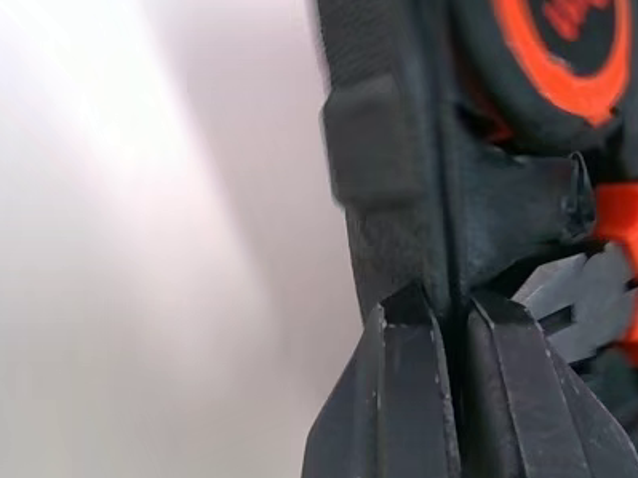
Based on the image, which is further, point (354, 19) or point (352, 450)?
point (354, 19)

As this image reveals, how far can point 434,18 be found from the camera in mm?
89

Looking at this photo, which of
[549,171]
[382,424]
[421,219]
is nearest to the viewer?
[382,424]

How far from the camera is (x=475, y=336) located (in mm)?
78

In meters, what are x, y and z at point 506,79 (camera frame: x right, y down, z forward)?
(0.029, -0.025, 0.097)

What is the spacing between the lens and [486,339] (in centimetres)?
7.5

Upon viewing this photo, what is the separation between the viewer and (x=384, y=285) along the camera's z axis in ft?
0.33

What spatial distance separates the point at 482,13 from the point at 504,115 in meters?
0.02

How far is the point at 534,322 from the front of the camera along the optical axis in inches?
3.13

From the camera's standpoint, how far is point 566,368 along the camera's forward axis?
0.233 ft

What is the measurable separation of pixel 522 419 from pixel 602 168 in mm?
83

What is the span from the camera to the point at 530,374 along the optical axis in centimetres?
6.8

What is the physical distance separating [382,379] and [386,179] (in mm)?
34

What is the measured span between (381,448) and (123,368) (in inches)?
3.69

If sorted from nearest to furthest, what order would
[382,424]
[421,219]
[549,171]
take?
1. [382,424]
2. [421,219]
3. [549,171]

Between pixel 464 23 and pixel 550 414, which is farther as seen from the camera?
pixel 464 23

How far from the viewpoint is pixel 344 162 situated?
0.10 m

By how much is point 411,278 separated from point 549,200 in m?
0.04

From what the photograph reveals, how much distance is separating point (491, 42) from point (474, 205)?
2.5 cm

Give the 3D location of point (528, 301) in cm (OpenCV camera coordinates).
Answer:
(3.5, 1.1, 10.4)

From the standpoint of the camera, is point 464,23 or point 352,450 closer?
point 352,450

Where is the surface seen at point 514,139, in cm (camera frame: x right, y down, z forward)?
(3.3, -1.7, 10.5)

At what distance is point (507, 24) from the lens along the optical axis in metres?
0.10
